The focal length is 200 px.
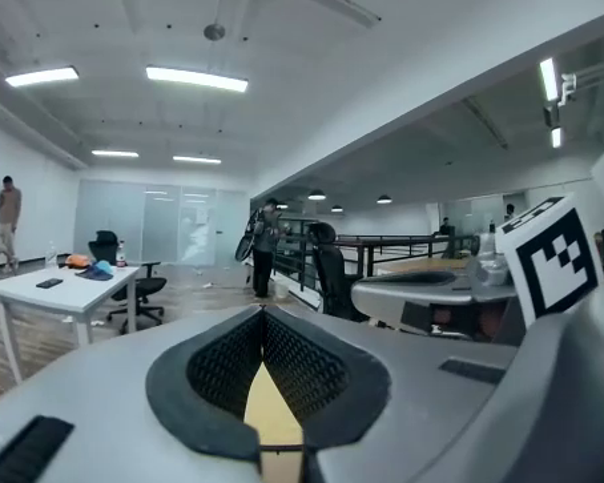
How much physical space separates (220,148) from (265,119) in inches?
75.97

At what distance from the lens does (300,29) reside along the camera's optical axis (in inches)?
69.54

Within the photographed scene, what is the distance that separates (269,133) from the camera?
4653mm

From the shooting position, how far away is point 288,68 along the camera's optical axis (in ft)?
8.18

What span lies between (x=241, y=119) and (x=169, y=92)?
5.700 feet

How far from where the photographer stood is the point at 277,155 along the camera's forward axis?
13.699 ft

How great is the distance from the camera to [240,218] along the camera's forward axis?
5.70 metres

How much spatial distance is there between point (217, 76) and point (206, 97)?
188.0cm

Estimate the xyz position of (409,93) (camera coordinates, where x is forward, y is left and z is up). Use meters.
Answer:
(1.484, -1.040, 1.277)

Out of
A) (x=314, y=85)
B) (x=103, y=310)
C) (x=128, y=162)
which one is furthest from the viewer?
(x=128, y=162)

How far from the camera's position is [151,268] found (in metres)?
2.04

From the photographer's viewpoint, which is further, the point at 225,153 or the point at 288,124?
the point at 225,153

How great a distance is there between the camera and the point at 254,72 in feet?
8.25

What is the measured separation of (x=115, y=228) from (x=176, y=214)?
1798mm

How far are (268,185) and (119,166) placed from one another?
14.051 feet

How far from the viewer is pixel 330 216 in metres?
7.25

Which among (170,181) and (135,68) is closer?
(135,68)

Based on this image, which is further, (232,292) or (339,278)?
(232,292)

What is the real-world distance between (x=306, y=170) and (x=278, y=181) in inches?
40.36

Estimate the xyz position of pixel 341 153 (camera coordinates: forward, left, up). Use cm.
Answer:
(255.9, -55.7, 115.6)

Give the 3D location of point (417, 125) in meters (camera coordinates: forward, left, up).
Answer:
(3.994, -2.757, 2.513)

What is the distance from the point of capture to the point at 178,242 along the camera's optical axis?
4896 millimetres

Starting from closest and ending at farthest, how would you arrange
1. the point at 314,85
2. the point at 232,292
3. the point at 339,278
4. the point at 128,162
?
the point at 339,278
the point at 314,85
the point at 232,292
the point at 128,162
